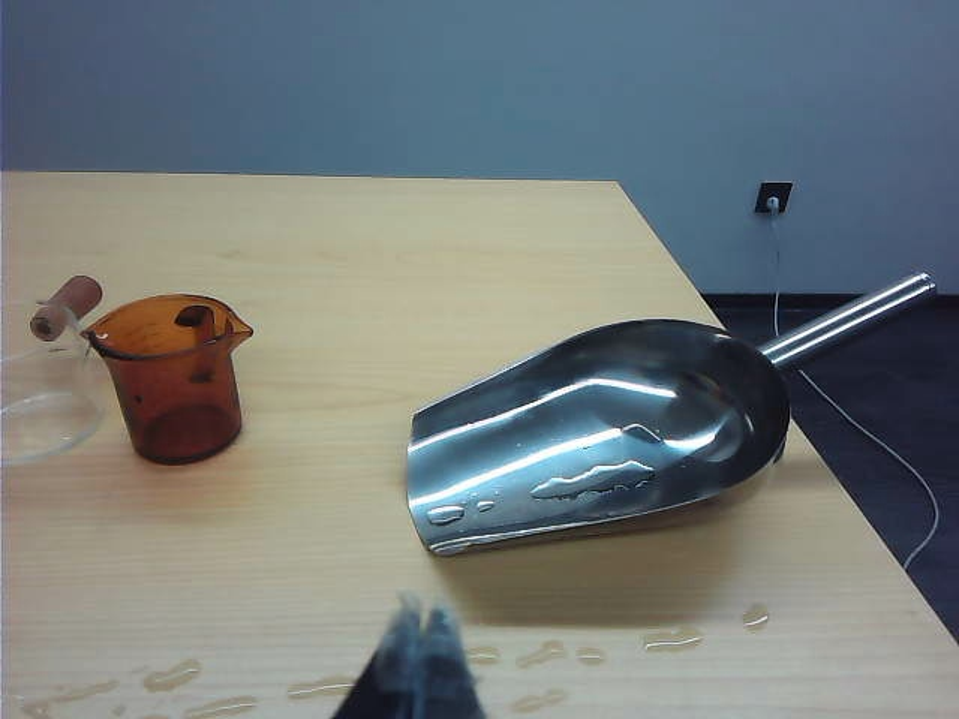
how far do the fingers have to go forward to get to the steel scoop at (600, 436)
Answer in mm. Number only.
174
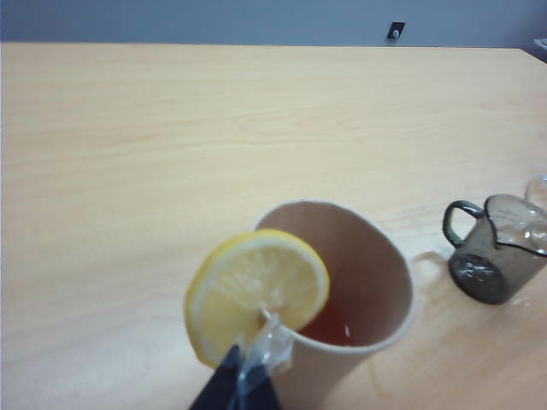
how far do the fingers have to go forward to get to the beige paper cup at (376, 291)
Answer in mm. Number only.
74
